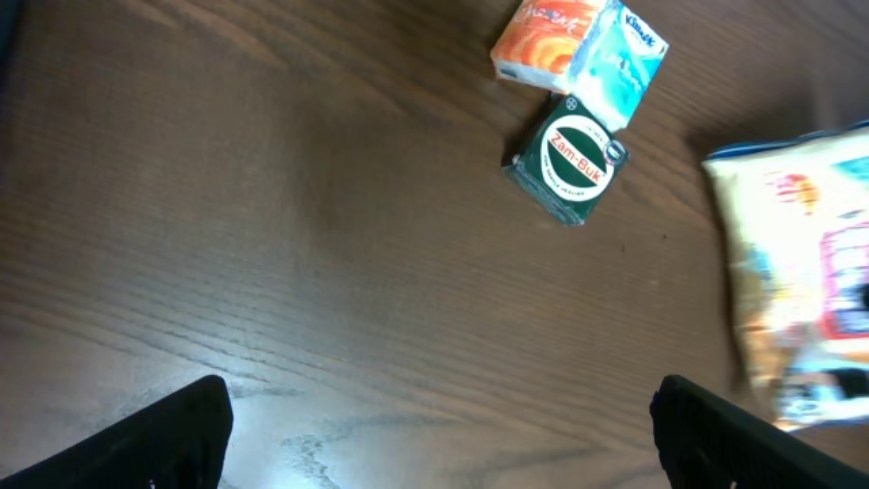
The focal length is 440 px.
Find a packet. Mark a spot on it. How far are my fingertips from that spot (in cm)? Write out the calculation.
Where the fingertips would meet: at (433, 401), depth ≈ 9.5 cm
Packet: at (792, 184), depth ≈ 30.9 cm
Forward = object depth − fingertip depth = 30.9 − 9.5 = 21.4 cm
Right of the fingertips ≈ 25.2 cm
Down from the fingertips ≈ -7.7 cm
Distance = √(forward² + right² + down²) = √(21.4² + 25.2² + (-7.7)²) = 33.9 cm
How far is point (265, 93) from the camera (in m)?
0.257
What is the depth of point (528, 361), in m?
0.305
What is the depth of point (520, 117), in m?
0.302
